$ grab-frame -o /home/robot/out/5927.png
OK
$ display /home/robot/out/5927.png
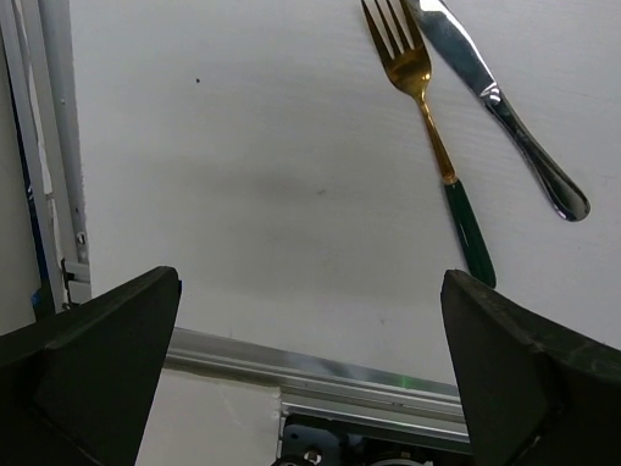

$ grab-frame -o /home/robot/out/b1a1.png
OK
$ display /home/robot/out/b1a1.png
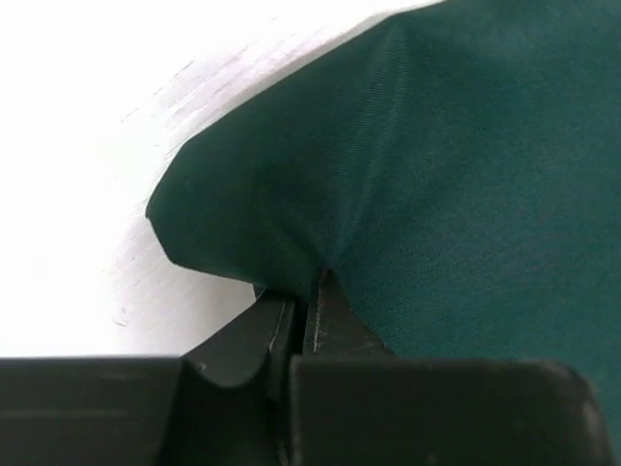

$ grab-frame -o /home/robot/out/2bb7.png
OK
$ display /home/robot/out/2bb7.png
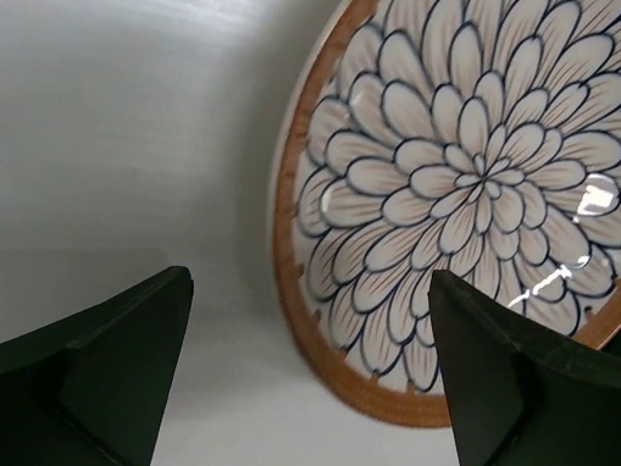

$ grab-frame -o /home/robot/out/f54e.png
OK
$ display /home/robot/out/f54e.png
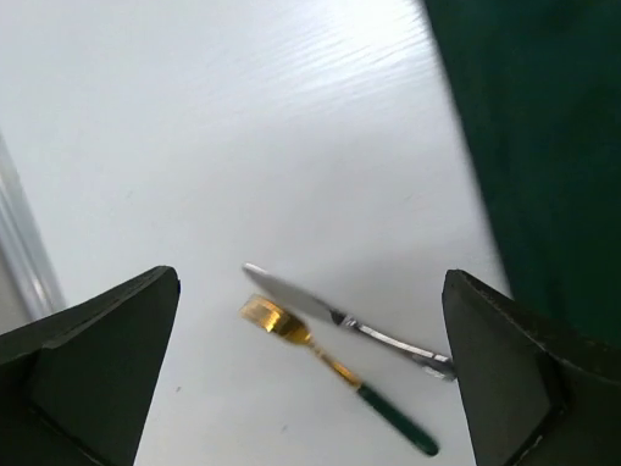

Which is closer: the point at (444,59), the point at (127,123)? The point at (444,59).
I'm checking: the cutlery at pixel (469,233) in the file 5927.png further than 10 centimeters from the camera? Yes.
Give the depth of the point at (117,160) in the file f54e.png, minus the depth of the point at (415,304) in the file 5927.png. 5.8 centimeters.
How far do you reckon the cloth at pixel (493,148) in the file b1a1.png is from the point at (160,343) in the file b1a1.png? 11.4 centimeters.
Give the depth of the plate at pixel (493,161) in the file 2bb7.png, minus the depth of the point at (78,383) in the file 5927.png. 10.6 centimeters.
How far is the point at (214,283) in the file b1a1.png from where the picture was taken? 14.3 centimeters.
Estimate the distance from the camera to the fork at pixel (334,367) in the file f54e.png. 38.1 centimeters.
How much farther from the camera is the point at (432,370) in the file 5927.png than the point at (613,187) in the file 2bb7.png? 12.9 centimeters.
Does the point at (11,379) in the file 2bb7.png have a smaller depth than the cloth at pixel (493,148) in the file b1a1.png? Yes.
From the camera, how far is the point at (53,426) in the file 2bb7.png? 7.8 centimeters.
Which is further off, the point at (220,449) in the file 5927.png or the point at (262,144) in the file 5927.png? The point at (220,449) in the file 5927.png.
